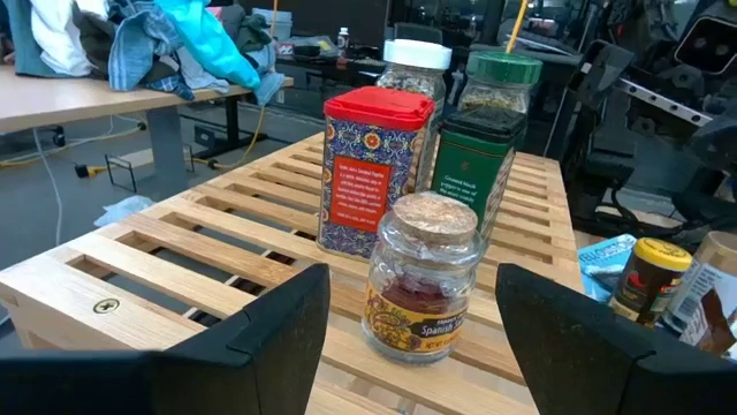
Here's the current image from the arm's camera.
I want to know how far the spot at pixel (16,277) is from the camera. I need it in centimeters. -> Around 16 cm
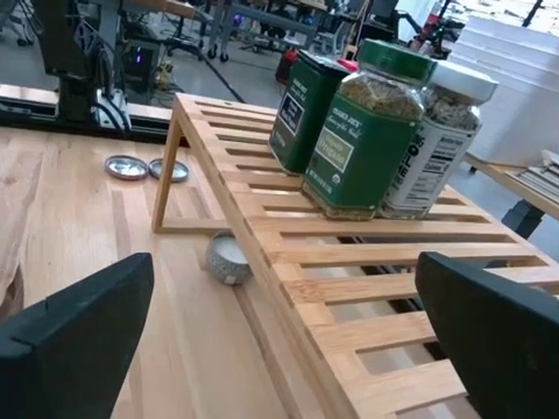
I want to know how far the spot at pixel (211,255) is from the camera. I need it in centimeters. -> Around 41 cm
